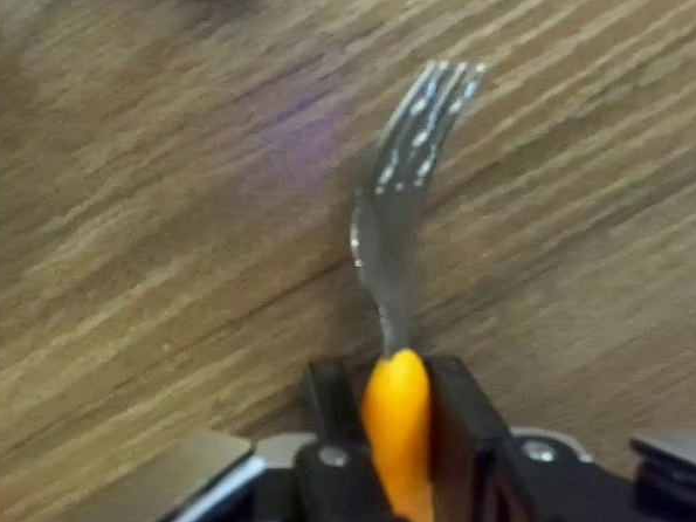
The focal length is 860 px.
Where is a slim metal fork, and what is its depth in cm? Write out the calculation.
Pixel: (392, 196)
Opposite edges: (374, 302), (439, 62)
Apparent size = sqrt((439 - 374)**2 + (302 - 62)**2) = 249 px
Actual size ~ 4.7 cm
Distance from the camera = focal length * actual size / apparent size = 860 * 4.7 / 249 = 16.2 cm
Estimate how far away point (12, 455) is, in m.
0.190
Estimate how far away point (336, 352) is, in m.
0.182
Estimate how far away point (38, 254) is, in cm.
17.6
